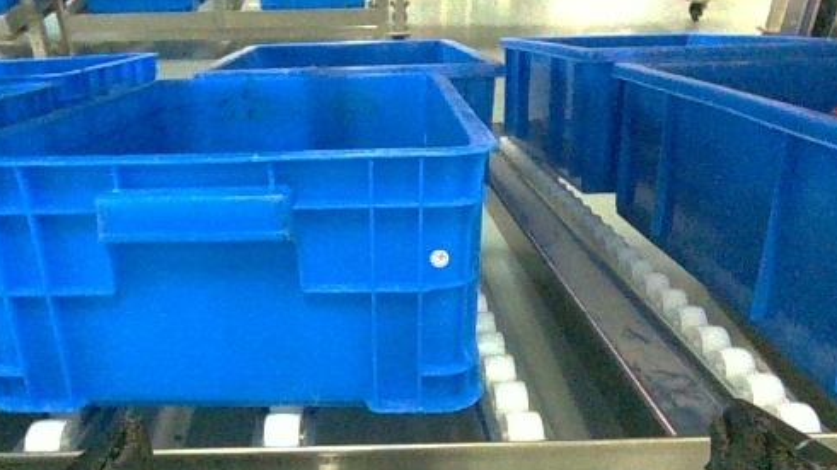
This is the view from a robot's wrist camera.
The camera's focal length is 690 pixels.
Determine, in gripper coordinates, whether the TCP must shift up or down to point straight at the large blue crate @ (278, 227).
It's down in the gripper's frame.
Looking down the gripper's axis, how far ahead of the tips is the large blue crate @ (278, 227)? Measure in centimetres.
Around 24.3 centimetres to go.
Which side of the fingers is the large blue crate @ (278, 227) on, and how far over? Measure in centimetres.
Best guess: 5.2 centimetres to the left.
